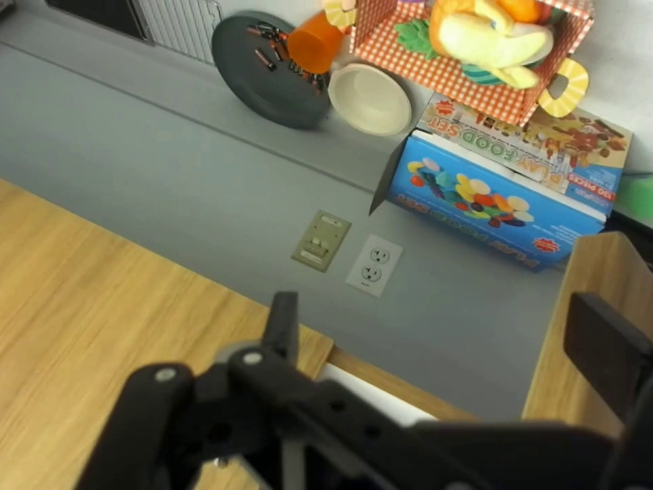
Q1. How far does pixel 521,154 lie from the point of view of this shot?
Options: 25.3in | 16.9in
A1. 25.3in

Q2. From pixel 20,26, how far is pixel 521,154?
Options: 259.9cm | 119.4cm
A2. 119.4cm

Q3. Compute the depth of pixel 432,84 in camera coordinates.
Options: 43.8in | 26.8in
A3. 26.8in

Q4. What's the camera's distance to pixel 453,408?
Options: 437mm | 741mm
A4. 437mm

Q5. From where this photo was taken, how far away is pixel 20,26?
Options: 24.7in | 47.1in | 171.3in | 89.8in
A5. 47.1in

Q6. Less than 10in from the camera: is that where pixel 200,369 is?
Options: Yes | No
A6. No

